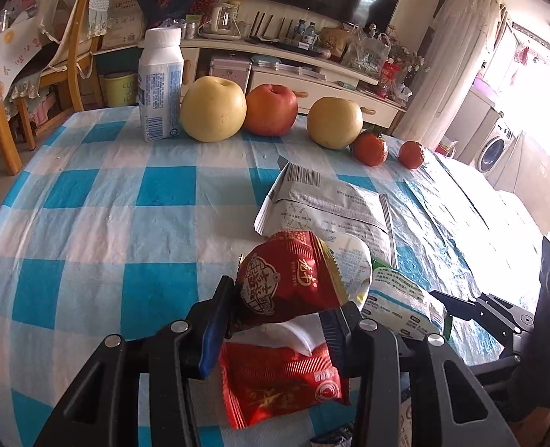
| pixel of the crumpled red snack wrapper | (287,279) |
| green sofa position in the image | Not found |
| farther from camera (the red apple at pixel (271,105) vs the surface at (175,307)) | The red apple at pixel (271,105) |
